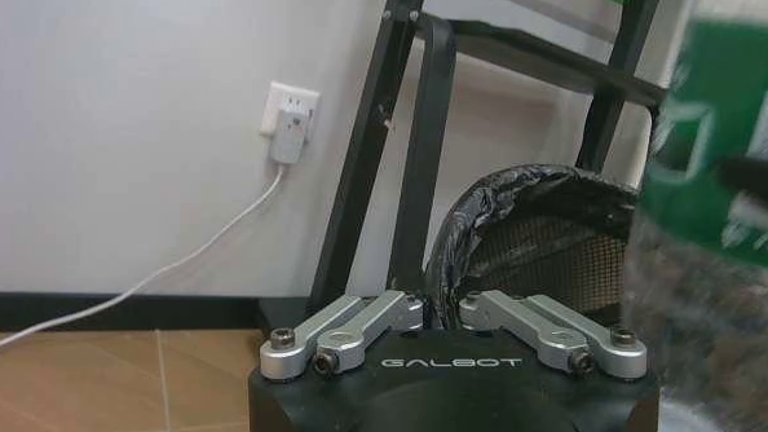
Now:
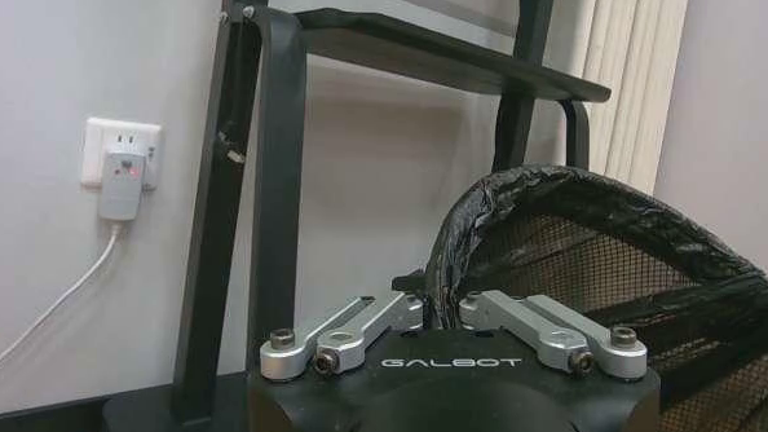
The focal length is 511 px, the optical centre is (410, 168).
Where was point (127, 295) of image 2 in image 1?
[279, 222]
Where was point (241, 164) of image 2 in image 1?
[387, 129]
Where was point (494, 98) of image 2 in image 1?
[586, 97]
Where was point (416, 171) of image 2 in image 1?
[510, 153]
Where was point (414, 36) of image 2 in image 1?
[540, 47]
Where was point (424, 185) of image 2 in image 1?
[515, 166]
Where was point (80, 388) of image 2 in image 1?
[239, 288]
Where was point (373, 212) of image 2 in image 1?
[469, 183]
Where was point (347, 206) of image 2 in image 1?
[449, 175]
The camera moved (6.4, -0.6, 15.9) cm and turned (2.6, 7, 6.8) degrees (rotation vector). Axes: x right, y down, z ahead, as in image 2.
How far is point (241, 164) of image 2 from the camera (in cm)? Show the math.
In image 1: (387, 129)
Lens distortion: small
Corrected for the turn = (387, 129) rotated by (-2.6, -7, -6.8) degrees = (321, 159)
Parallax in x = 321 - 241 = 80 px
Pixels from centre = 321 - 410 = -89 px
Depth = (focal length · move right - pixels from centre · move ahead) / parallax = (511 · 6.4 - (-89) · 15.9) / 80 = (3270.4 - (-1415.1)) / 80 = 4685.5 / 80 = 58.6 cm
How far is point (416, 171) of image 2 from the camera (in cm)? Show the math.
In image 1: (510, 153)
Lens distortion: small
Corrected for the turn = (510, 153) rotated by (-2.6, -7, -6.8) degrees = (445, 168)
Parallax in x = 445 - 416 = 29 px
Pixels from centre = 445 - 410 = 35 px
Depth = (focal length · move right - pixels from centre · move ahead) / parallax = (511 · 6.4 - 35 · 15.9) / 29 = (3270.4 - 556.5) / 29 = 2713.9 / 29 = 93.6 cm
